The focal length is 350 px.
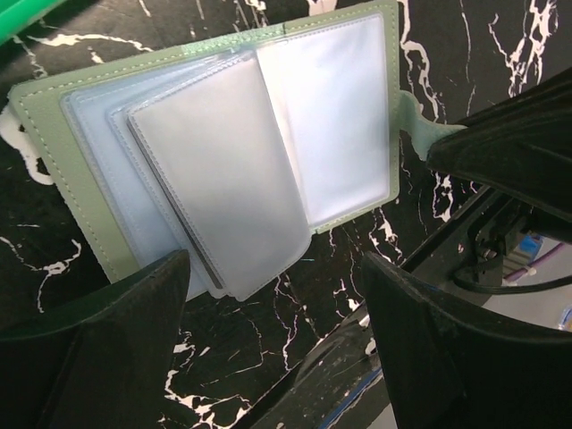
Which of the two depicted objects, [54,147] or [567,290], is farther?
[567,290]

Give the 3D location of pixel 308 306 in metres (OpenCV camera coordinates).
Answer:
(0.018, 0.055, 0.218)

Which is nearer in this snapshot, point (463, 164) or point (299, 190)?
point (463, 164)

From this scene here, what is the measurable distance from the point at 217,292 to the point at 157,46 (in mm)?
105

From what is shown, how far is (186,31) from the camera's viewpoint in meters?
0.132

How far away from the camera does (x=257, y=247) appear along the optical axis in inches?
6.39

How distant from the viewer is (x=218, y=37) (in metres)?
0.138

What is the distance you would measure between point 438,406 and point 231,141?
0.359ft

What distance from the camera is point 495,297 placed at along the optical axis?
0.383m

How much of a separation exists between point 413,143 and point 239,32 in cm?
9.8

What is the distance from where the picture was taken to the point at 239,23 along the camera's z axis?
5.58 inches

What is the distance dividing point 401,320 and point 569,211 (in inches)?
3.82

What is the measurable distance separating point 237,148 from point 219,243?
4.1 centimetres

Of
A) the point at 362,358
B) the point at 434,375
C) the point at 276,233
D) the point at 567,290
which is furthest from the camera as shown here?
the point at 567,290

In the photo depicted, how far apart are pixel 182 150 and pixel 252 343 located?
12.3 centimetres

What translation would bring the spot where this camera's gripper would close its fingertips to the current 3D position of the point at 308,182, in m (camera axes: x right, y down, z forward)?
(0.017, -0.036, 0.027)

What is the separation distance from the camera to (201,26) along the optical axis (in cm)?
13.4

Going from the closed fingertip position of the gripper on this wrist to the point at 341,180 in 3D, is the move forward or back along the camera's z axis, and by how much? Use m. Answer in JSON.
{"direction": "forward", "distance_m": 0.039}

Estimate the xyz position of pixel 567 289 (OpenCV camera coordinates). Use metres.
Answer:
(0.446, 0.111, 0.535)

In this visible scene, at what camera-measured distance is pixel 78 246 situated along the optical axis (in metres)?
0.135

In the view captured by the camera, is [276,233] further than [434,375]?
Yes

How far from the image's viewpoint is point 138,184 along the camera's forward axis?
0.132 m

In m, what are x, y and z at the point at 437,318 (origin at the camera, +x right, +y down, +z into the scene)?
(0.036, 0.023, 0.079)

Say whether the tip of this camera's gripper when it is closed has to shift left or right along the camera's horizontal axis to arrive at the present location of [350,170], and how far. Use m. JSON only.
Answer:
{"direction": "right", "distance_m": 0.040}

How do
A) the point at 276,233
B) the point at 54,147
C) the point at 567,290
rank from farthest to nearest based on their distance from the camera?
1. the point at 567,290
2. the point at 276,233
3. the point at 54,147

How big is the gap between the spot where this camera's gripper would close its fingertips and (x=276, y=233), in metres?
0.020

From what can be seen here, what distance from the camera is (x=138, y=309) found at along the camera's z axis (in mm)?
93
